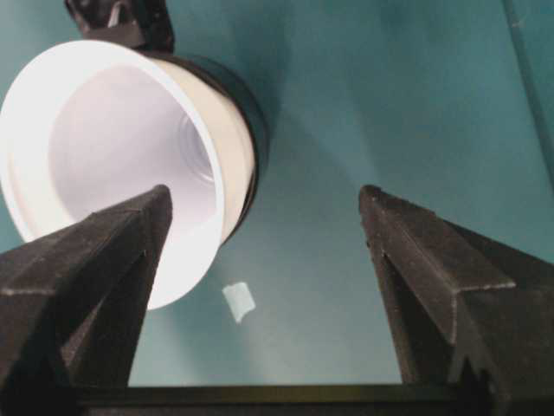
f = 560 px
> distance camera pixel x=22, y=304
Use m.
0.08 m.
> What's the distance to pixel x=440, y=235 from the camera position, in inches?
Looks like 4 in.
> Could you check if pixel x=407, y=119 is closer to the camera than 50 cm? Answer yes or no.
yes
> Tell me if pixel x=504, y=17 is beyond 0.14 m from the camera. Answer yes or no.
yes
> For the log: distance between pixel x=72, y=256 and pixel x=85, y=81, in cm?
Just about 10 cm.
